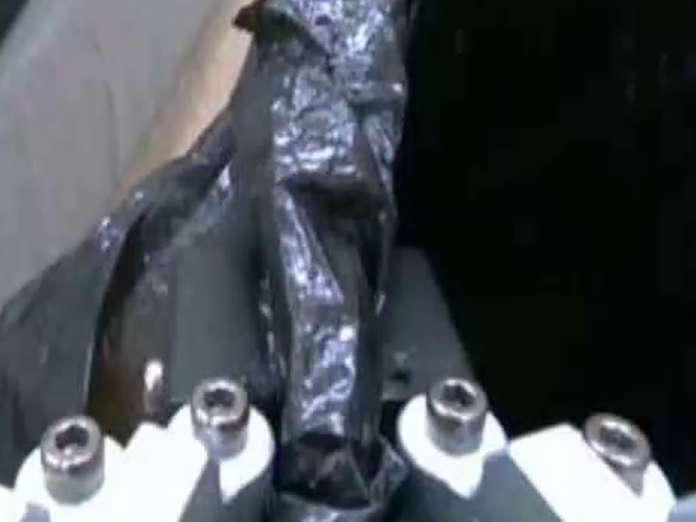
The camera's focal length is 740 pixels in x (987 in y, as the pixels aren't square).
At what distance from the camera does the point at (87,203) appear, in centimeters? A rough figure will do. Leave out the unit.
57

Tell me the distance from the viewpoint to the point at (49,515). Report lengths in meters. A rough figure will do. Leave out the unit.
0.08

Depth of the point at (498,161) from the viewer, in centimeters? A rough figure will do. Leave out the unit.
21

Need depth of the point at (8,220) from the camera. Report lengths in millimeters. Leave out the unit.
470

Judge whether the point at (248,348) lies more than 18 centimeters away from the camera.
no

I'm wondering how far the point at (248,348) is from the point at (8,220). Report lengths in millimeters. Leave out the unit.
429

